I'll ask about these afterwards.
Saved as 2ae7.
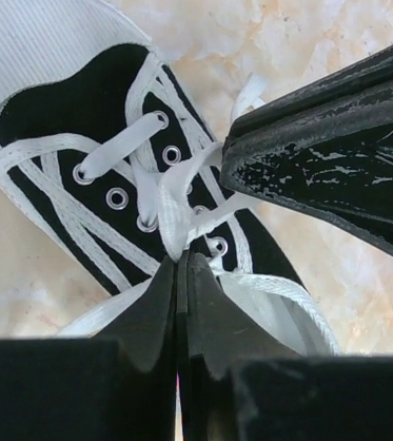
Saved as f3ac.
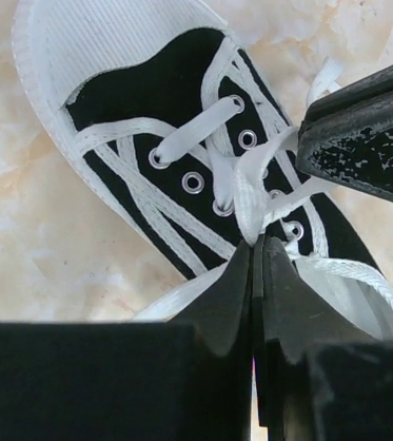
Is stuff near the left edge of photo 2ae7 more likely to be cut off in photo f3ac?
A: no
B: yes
A
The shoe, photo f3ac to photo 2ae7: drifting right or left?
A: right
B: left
B
